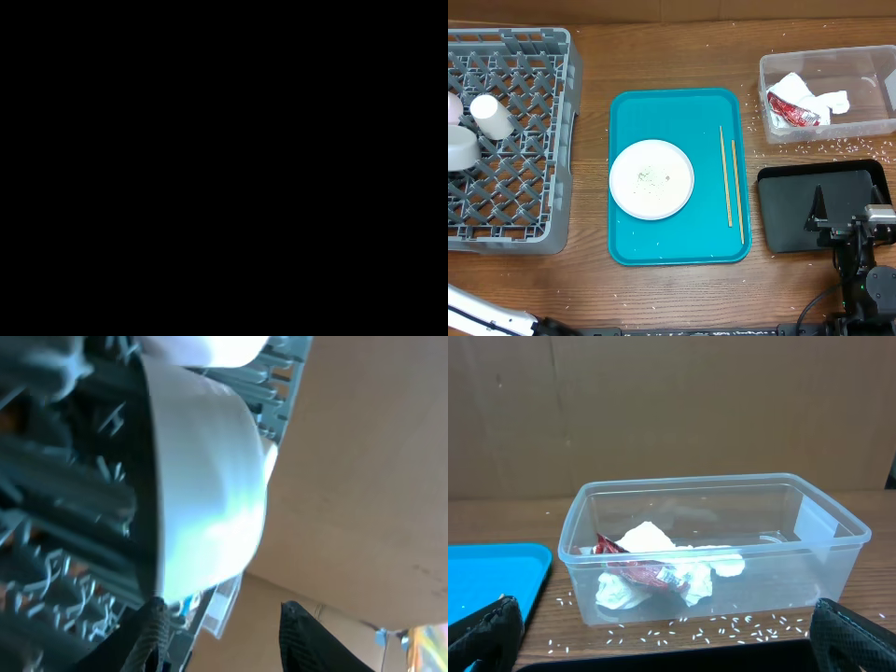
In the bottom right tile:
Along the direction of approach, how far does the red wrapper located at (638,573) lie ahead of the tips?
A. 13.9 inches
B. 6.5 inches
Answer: B
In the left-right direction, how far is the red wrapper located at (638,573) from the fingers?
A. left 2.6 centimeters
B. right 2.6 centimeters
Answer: A
